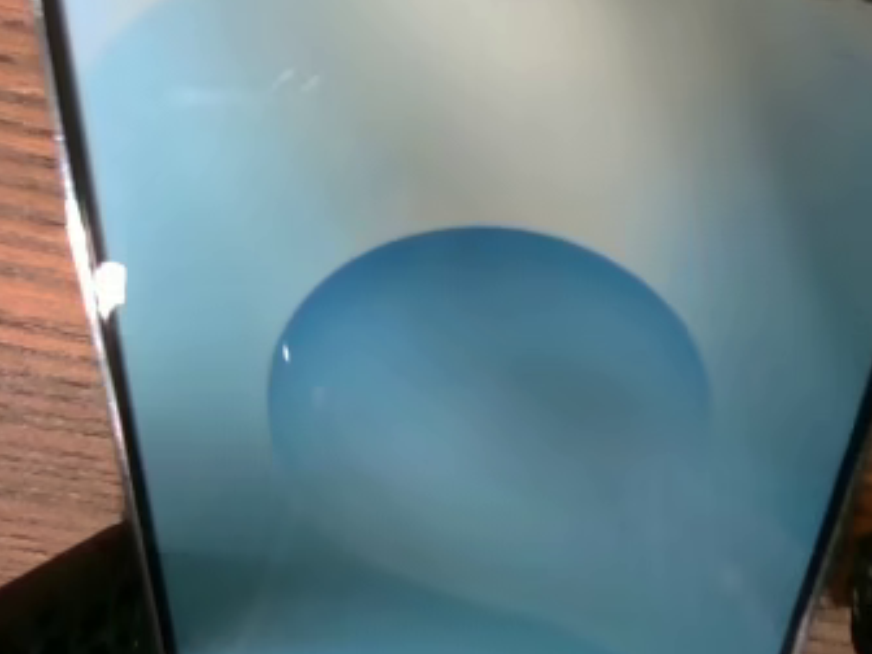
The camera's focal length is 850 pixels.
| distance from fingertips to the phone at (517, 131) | 2 in. |
